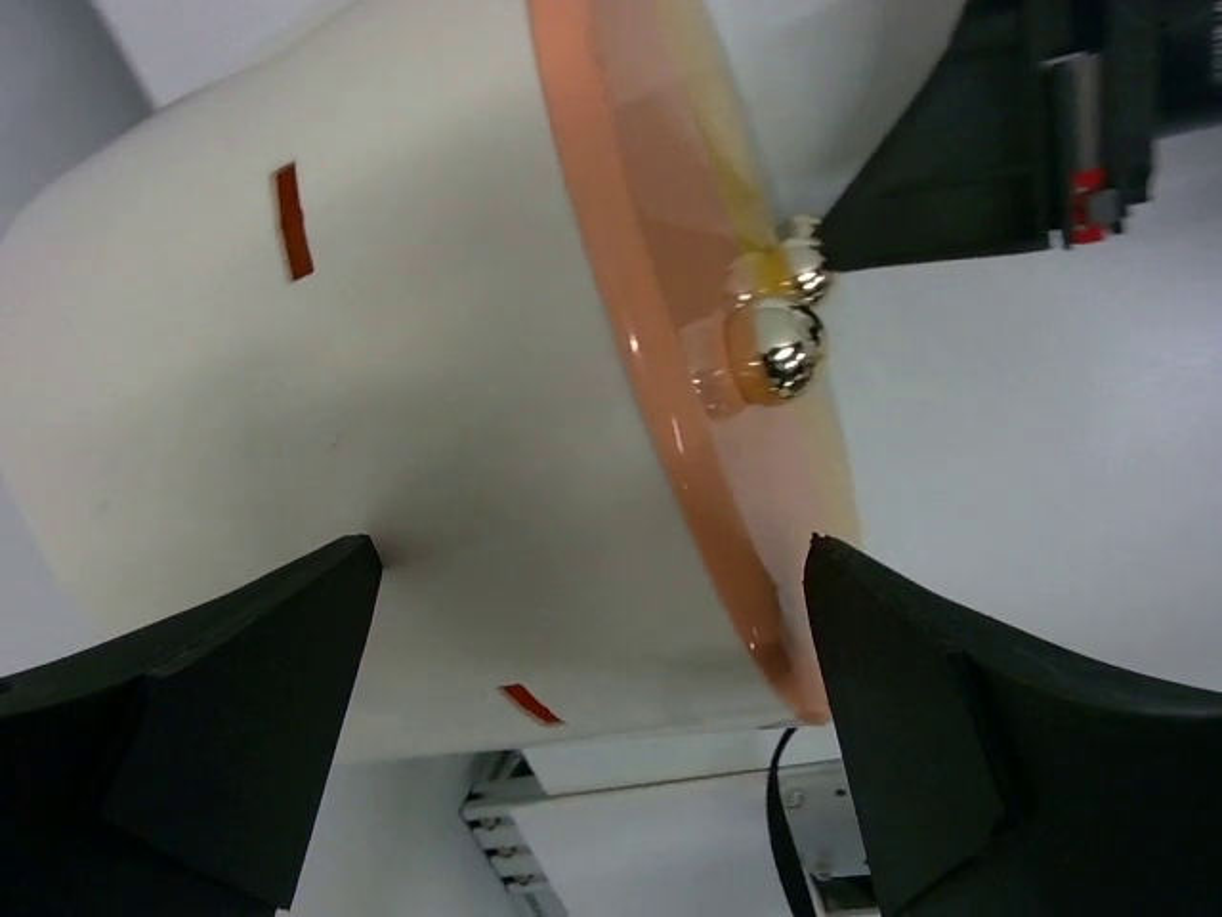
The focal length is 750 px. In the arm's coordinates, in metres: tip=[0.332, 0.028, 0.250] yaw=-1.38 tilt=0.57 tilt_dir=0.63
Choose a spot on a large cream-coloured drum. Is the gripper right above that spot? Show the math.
Large cream-coloured drum: at (392, 287)
Spot straight below the gripper: (584, 552)
Offset right in the image ≈ -0.031 m
Offset up in the image ≈ 0.052 m
Image right, in the arm's axes = (cos(yaw), sin(yaw)) = (cos(-1.38), sin(-1.38)) = (0.190, -0.982)
Image up, in the arm's axes = (-sin(yaw), cos(yaw)) = (0.982, 0.190)
Move = offset right × image right + offset up × image up = -0.031 × (0.190, -0.982) + 0.052 × (0.982, 0.190) = (0.045, 0.040) m
Target = tip + move = (0.332, 0.028) + (0.045, 0.040) = (0.377, 0.068) m
Length of the move = √(0.045² + 0.040²) = 0.060 m
Lined up (within 0.02 m)? 0.060 ≥ 0.02, so no
